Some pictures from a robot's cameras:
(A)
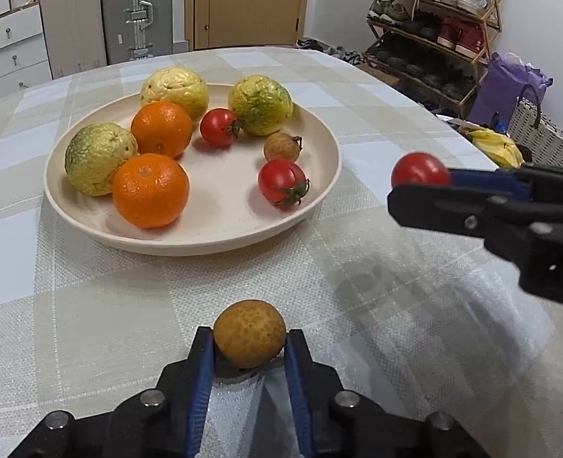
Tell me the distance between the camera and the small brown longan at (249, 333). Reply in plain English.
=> 10.5 cm.
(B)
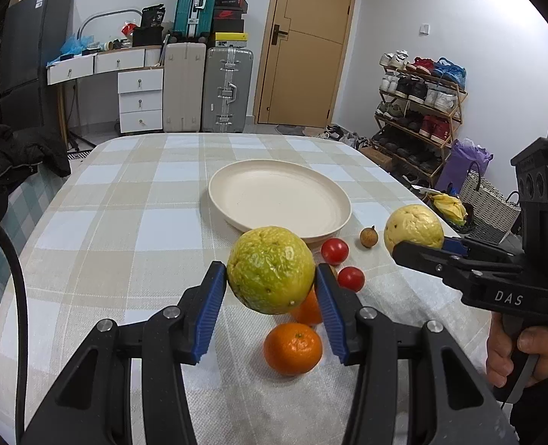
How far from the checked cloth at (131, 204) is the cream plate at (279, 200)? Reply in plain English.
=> Approximately 21.0 cm.
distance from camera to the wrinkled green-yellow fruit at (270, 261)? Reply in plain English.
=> It's about 10.7 cm away.
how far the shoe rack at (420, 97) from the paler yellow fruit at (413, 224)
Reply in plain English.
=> It comes to 156.3 cm.
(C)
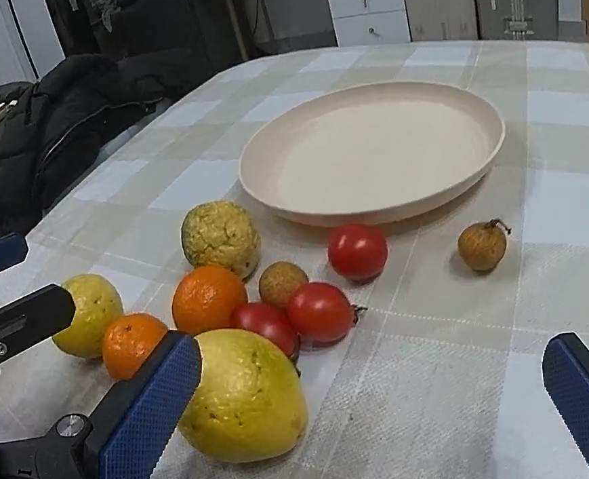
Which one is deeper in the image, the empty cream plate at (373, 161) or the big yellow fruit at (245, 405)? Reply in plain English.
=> My answer is the empty cream plate.
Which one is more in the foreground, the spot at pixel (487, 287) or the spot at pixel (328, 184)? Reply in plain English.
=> It looks like the spot at pixel (487, 287) is nearer.
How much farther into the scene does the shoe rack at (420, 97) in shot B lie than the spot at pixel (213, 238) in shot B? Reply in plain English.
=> 90.1 cm behind.
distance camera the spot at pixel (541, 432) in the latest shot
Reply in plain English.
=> Roughly 12.7 cm from the viewpoint.
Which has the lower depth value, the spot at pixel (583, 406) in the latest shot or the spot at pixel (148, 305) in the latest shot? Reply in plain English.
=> Should be the spot at pixel (583, 406) in the latest shot.
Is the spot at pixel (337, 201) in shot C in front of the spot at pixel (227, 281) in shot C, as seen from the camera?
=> No
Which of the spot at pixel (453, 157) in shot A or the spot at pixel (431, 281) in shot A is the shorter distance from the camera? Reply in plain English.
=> The spot at pixel (431, 281) in shot A.
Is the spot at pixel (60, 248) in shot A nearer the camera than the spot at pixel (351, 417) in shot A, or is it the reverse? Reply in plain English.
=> The spot at pixel (351, 417) in shot A is closer.
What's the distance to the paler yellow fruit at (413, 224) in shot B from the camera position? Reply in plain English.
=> The depth is 14.8 cm.
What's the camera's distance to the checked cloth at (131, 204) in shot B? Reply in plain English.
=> The checked cloth at (131, 204) in shot B sits about 27.5 cm away.
